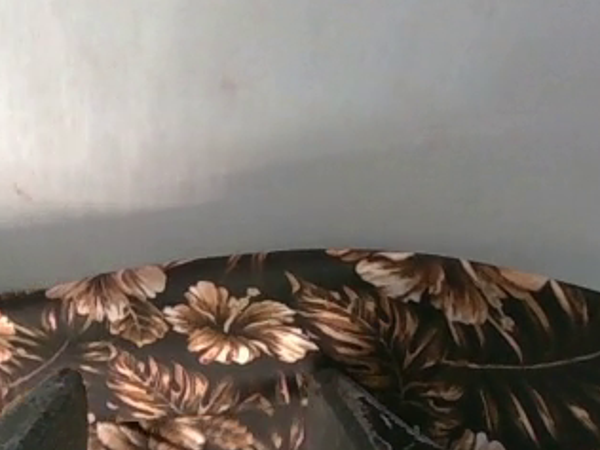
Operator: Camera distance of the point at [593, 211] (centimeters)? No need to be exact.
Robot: 12
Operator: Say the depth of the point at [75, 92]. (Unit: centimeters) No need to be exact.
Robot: 14
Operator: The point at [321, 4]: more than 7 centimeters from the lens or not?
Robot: Yes
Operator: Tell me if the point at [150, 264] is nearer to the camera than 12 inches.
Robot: Yes
